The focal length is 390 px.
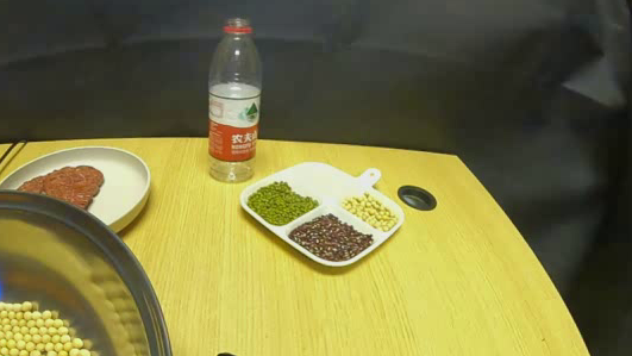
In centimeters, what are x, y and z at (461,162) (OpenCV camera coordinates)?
(25.6, -3.9, 63.6)

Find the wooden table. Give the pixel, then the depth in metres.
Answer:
(413, 341), 0.300 metres

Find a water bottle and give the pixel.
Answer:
(233, 102)

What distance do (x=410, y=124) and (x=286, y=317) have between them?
1.395 feet

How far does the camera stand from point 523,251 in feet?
1.453

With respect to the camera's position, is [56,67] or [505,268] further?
[56,67]

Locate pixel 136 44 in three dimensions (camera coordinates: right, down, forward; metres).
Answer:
(-0.237, -0.229, 0.478)

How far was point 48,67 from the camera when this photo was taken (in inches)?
18.05

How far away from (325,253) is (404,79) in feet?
1.151

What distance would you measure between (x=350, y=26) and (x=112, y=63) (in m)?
0.348

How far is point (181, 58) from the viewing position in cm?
50.5

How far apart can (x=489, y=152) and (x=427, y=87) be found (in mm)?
185

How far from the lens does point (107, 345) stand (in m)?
0.155

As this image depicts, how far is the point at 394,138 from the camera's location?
24.53 inches

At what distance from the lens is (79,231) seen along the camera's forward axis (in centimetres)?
16.8

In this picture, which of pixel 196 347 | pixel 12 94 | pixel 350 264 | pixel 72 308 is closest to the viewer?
pixel 72 308

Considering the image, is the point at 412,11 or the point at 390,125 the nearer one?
the point at 412,11

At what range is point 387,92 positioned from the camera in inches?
22.69

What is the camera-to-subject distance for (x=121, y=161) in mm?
458
